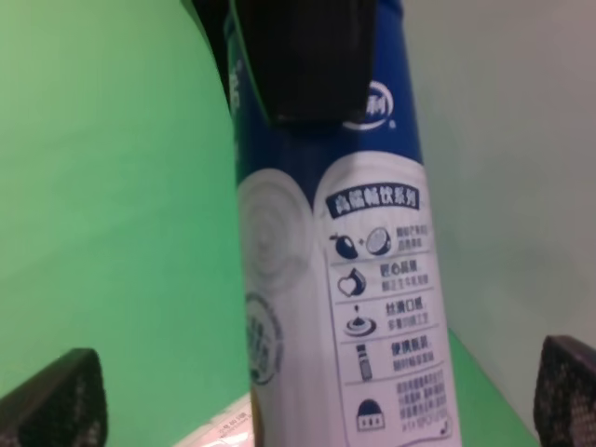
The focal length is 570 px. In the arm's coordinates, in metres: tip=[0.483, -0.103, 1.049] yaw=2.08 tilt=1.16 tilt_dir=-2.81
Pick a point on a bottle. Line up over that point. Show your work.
Bottle: pixel (326, 280)
Going straight down, the gripper lands at: (302, 376)
Offset right in the picture ≈ 0.000 m
Offset up in the picture ≈ 0.017 m
Picture right, in the arm's axes = (cos(yaw), sin(yaw)) = (cos(2.08), sin(2.08)) = (-0.487, 0.873)
Picture up, in the arm's axes = (-sin(yaw), cos(yaw)) = (-0.873, -0.487)
Move = offset right · picture right + offset up · picture up = 0.000 · (-0.487, 0.873) + 0.017 · (-0.873, -0.487) = (-0.015, -0.008) m
Target = tip + move = (0.483, -0.103) + (-0.015, -0.008) = (0.468, -0.111) m
Distance to move = √((-0.015)² + (-0.008)²) = 0.017 m
Lined up to begin with (within 0.02 m)? 0.017 < 0.02, so yes
